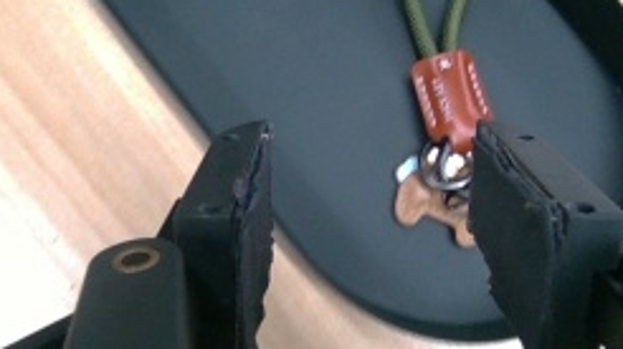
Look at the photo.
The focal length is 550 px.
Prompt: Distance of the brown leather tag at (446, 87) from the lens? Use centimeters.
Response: ~22.0 centimeters

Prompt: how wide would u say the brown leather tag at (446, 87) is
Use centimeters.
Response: ~2.4 centimeters

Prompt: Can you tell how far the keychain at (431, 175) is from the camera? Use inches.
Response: ~8.6 inches

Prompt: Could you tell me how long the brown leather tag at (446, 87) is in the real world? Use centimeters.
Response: ~4.0 centimeters

